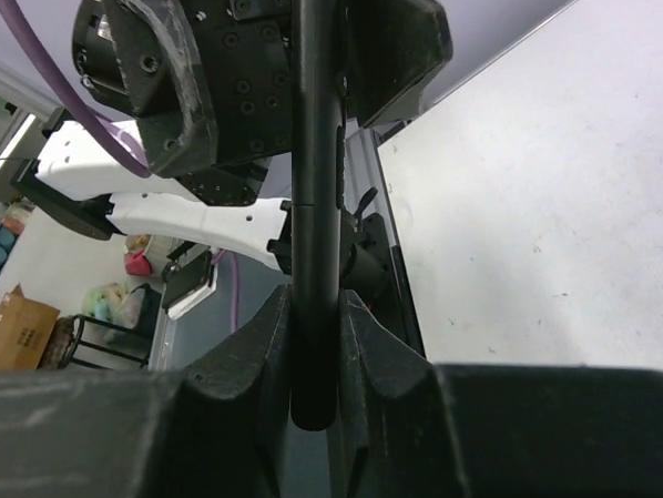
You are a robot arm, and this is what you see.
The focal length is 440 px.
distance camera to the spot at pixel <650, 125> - 15.4in
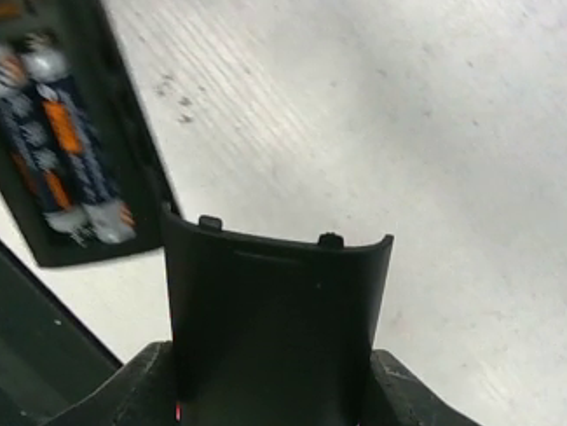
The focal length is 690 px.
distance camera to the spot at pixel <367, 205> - 11.9in
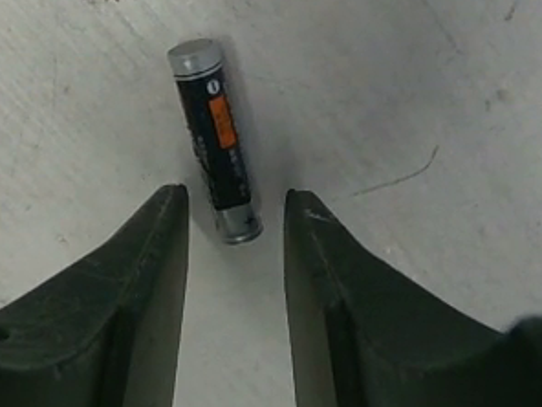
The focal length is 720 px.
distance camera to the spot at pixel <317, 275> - 3.9in
